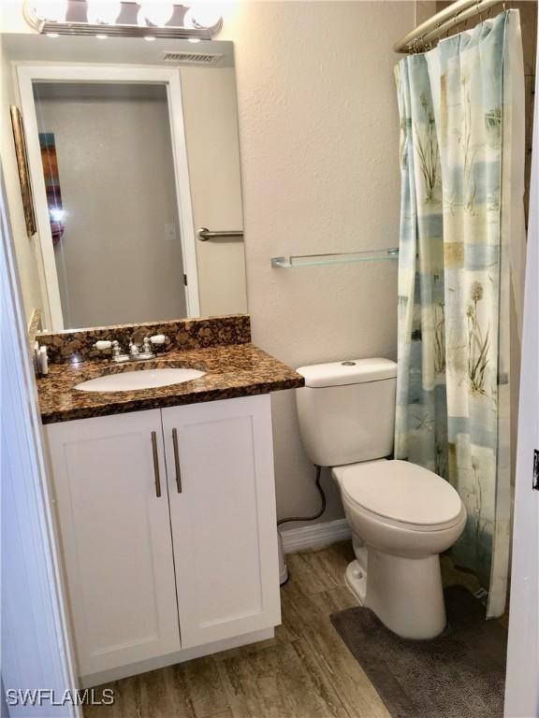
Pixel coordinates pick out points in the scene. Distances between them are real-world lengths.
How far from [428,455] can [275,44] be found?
159 cm

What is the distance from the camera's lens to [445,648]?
1.83m

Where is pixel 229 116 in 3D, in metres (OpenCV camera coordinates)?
(-0.14, -0.83, 2.01)

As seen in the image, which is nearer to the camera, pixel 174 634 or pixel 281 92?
pixel 174 634

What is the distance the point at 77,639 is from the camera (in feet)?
5.35

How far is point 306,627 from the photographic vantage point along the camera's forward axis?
6.43 ft

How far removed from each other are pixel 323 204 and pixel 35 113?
39.9 inches

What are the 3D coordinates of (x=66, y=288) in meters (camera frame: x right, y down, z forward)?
(-0.68, -0.24, 1.95)

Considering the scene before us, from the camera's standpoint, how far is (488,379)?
1.84 meters

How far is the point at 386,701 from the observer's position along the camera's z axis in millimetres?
1649

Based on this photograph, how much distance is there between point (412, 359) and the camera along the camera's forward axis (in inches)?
87.6

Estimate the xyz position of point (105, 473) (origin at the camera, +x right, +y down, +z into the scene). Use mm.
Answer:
(-439, 306, 1565)

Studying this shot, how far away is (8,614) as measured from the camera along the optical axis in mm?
934

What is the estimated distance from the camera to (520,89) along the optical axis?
1.64 metres

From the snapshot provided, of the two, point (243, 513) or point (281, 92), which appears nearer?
point (243, 513)

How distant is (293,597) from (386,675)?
0.46 m

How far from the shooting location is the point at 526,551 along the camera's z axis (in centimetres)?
98

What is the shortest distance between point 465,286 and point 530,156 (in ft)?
2.13

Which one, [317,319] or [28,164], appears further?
[317,319]

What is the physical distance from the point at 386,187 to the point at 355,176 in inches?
5.5

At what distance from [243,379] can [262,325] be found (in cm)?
57
